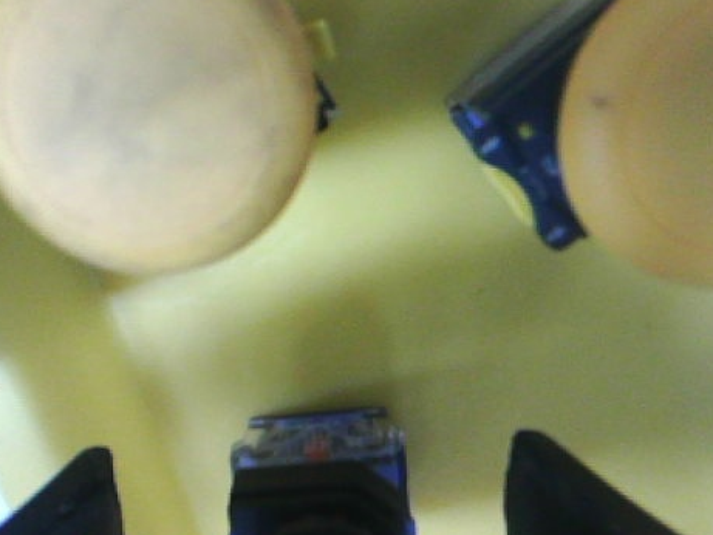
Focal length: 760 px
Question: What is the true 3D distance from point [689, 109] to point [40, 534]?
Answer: Looks like 8.5 cm.

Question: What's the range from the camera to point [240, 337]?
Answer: That's 17.0 cm.

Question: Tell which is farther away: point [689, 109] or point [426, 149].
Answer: Point [426, 149] sits farther back.

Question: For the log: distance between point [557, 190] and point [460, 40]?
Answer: Around 4.9 cm, point to point.

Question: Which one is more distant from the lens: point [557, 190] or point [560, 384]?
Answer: The more distant is point [560, 384].

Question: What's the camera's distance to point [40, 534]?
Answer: 8.4 cm.

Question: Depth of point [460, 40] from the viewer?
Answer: Around 15.8 cm.

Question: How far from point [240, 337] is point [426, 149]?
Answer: Roughly 5.8 cm in a straight line.

